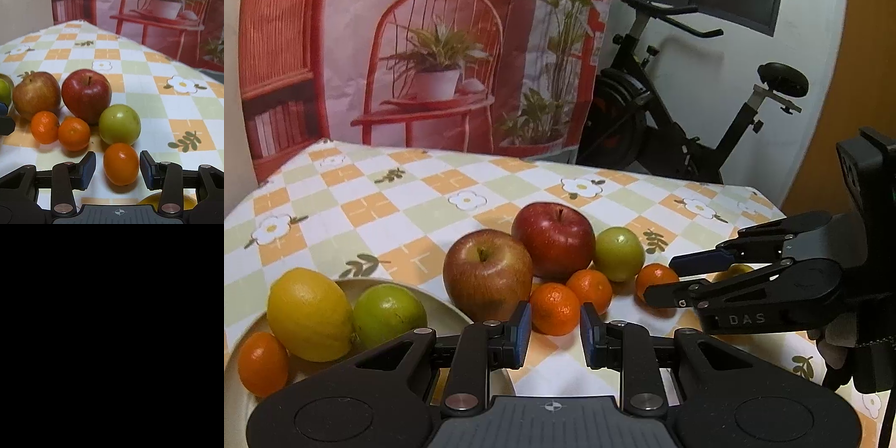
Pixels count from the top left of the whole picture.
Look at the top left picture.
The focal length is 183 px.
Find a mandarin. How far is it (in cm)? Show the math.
Pixel: (121, 163)
Edge pixels: (121, 142), (121, 186)
Size in pixels = 186 − 142 = 44 px
Physical size ≈ 4.3 cm
Distance from the camera = focal length × physical size ÷ size in pixels = 183 × 4.3 ÷ 44 = 17.9 cm
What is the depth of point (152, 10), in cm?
77.0
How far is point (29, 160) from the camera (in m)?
0.200
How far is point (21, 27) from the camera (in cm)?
109.1
